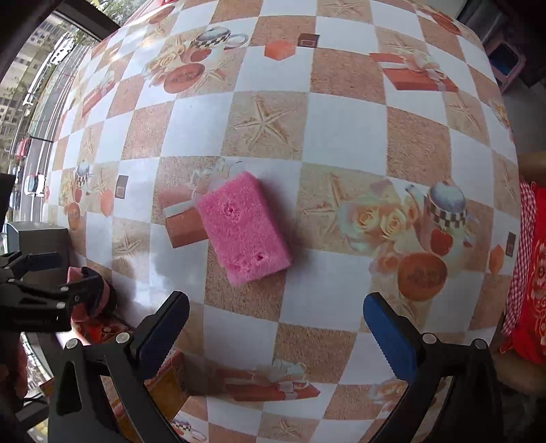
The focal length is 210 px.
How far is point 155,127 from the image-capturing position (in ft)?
0.56

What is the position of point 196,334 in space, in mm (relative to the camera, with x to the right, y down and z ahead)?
(-75, 96, 173)

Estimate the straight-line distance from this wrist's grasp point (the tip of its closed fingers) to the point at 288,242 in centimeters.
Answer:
4.0

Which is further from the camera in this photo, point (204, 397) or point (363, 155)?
point (204, 397)

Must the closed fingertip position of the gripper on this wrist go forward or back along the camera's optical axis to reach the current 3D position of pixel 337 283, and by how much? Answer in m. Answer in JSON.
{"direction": "forward", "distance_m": 0.022}

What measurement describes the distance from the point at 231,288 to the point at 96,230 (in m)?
0.19

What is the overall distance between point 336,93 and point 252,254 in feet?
0.48

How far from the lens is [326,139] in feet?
0.48

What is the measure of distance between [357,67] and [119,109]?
277mm

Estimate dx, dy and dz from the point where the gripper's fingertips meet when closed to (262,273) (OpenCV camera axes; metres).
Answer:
(-0.010, -0.010, 0.008)

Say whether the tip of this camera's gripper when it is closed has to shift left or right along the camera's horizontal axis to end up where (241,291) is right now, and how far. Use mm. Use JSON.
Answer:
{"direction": "left", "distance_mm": 29}

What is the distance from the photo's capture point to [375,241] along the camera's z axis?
0.477ft

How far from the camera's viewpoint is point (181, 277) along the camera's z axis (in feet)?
0.56

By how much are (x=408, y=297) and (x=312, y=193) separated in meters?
0.12

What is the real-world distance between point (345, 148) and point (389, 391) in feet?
0.78

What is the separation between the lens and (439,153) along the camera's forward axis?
130 millimetres

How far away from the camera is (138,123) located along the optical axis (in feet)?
0.57

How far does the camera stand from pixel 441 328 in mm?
137

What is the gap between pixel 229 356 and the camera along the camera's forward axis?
0.17 m

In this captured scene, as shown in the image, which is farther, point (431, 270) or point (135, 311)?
point (135, 311)

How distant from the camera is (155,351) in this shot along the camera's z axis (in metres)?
0.07

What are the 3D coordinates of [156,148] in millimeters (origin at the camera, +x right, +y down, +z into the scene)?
(-116, -83, 170)

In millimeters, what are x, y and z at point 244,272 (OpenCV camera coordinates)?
(-21, 27, 141)

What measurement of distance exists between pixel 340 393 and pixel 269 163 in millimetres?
222
